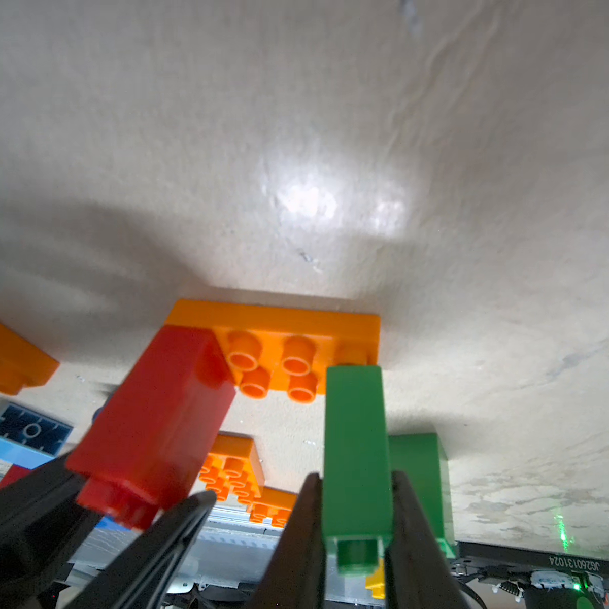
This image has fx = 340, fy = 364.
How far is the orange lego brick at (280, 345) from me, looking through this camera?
The orange lego brick at (280, 345) sits about 10.3 cm away.
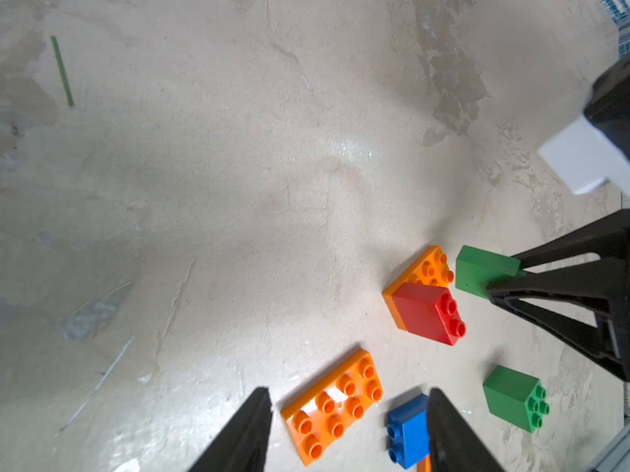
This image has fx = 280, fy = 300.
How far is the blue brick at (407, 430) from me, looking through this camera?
The blue brick at (407, 430) sits about 19.1 cm away.
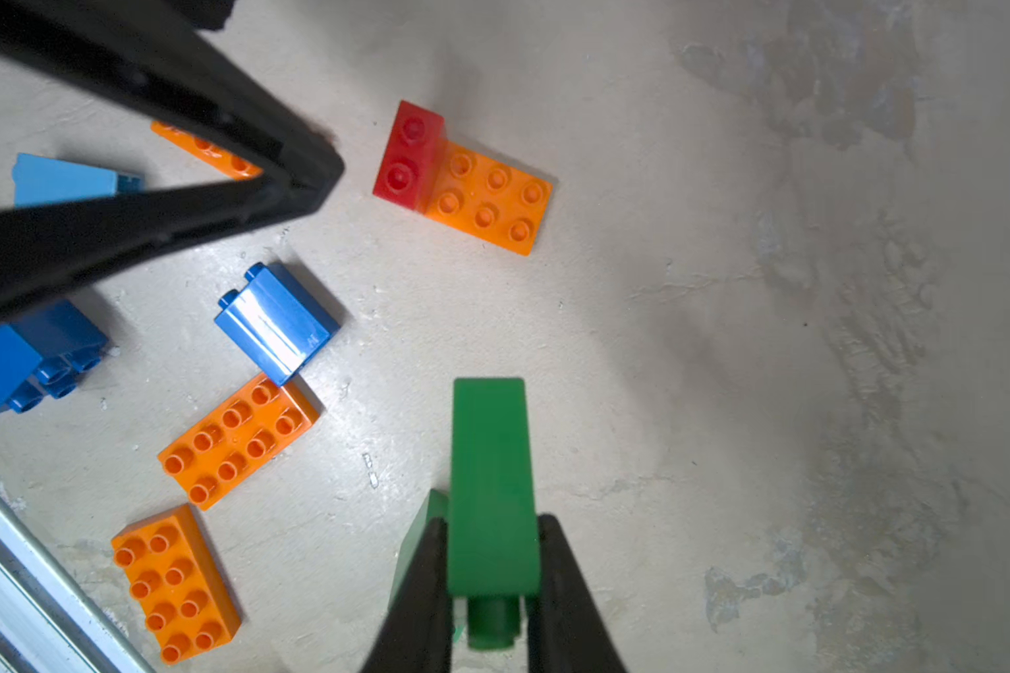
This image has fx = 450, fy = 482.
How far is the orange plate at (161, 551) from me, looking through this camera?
The orange plate at (161, 551) sits about 19.8 cm away.
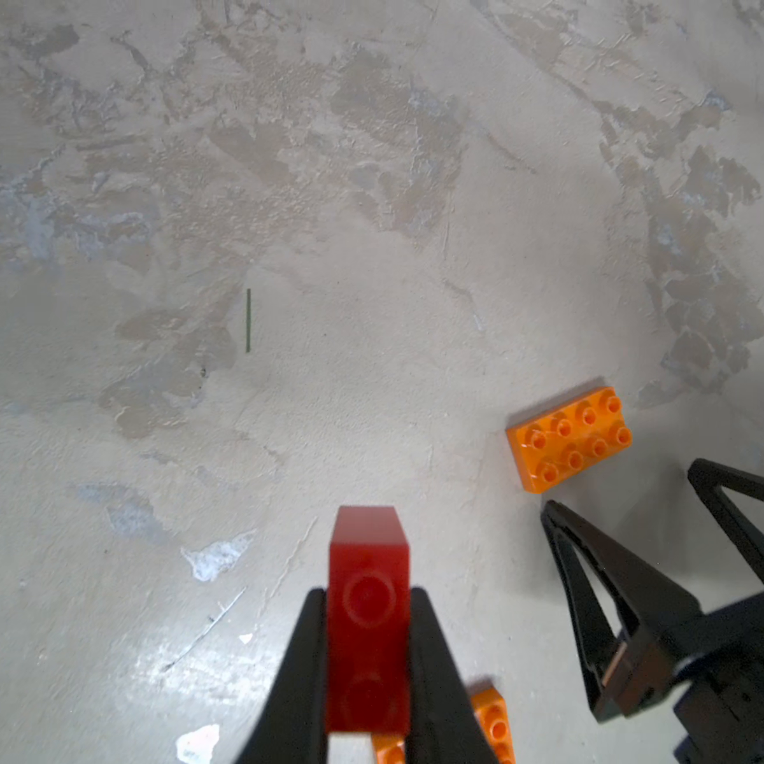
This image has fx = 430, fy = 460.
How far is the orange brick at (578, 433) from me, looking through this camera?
The orange brick at (578, 433) sits about 22.4 cm away.
